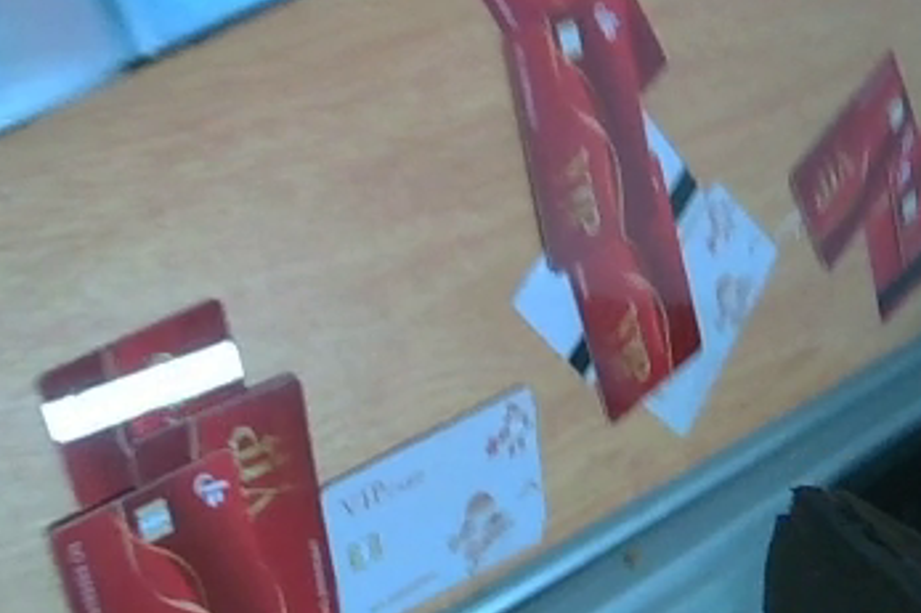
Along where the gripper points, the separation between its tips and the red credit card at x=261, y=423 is 0.163 m.
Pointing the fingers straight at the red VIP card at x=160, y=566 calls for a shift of 0.047 m to the left and 0.148 m down.
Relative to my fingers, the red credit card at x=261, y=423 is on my left.
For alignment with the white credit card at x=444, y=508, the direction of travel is right.
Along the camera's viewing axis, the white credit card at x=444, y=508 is 0.338 m out.
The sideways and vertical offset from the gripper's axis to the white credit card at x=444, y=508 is 0.037 m to the right and 0.173 m down.
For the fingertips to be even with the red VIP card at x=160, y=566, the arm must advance 0.136 m.
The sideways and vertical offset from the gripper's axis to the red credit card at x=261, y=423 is 0.020 m to the left and 0.120 m down.
